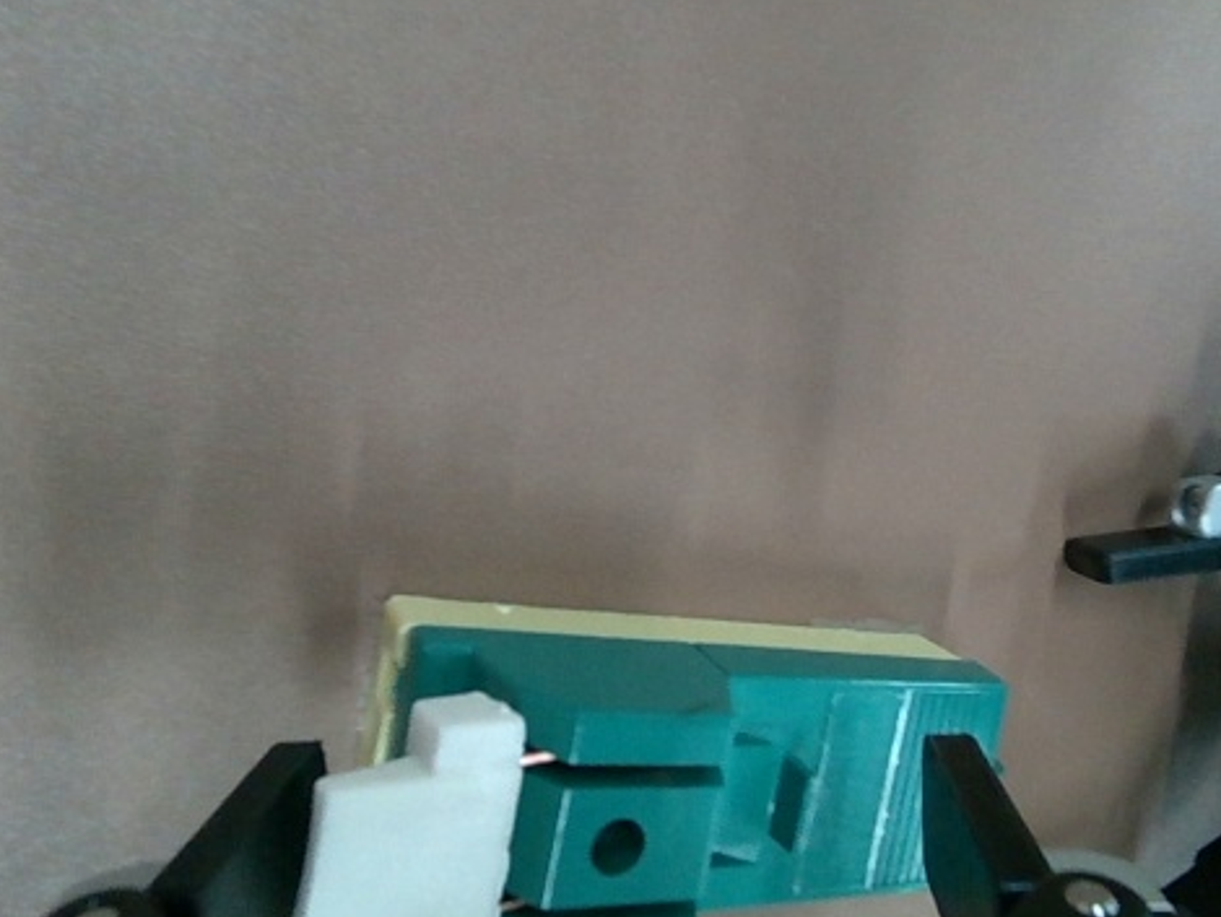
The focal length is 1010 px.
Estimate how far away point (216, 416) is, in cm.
16.1
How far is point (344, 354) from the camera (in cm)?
16.9
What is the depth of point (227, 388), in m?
0.162
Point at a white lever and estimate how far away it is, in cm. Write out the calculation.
Pixel: (416, 842)
Opposite edges: (312, 817), (507, 850)
Span in the image = sqrt((507 - 312)**2 + (850 - 817)**2) = 198 px
Real span ~ 2.6 cm
Distance = focal length * real span / span in the image = 1010 * 2.6 / 198 = 13.3 cm
